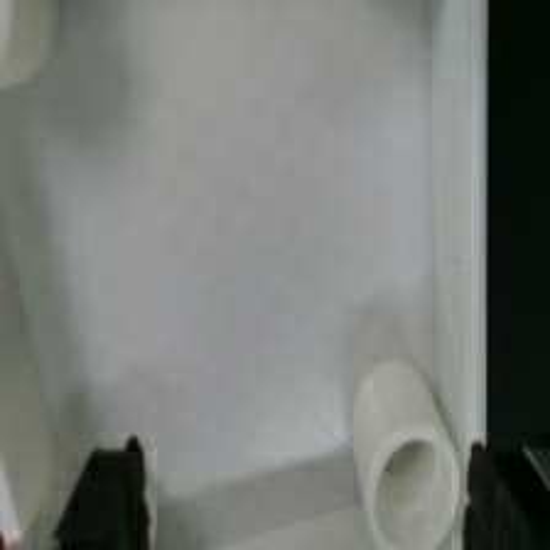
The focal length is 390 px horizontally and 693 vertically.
Question: Tell me how far into the scene pixel 489,190 sits, measured from the camera. Answer in inches. Tell me briefly.
Answer: 5.6in, roughly.

Question: What is the depth value of pixel 241,509 in inches? Tell me briefly.
Answer: Around 6.5in.

Question: Tell me the distance between the camera and pixel 293,178. Answer in inches. Tell me briefly.
Answer: Close to 5.4in.

Question: More than 10in between the camera and pixel 96,205? Return a boolean.
Answer: False

Question: What's the z-distance of pixel 273,67 from the camera in inches? Tell me briefly.
Answer: 5.2in, roughly.

